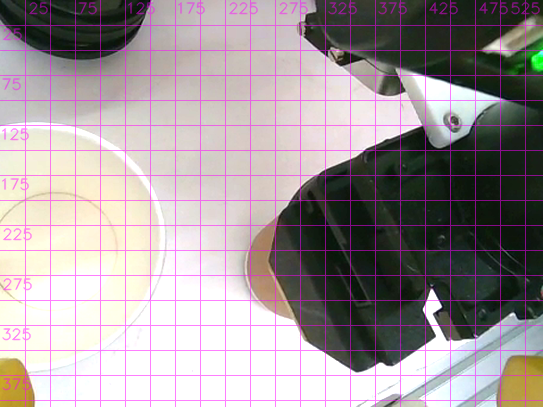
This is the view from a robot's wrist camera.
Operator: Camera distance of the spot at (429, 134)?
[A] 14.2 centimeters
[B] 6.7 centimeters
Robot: A
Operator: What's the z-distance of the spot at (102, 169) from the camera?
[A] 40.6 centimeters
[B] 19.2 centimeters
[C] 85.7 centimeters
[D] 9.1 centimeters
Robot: B
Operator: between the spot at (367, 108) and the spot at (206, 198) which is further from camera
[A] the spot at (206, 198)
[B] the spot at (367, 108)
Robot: B
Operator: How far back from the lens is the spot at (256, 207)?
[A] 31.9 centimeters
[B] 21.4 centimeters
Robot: A
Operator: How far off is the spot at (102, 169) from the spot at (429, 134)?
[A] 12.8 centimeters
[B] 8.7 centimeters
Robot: A
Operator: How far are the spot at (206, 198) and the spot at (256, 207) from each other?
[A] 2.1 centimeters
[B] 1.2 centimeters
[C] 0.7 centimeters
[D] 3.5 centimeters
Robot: D
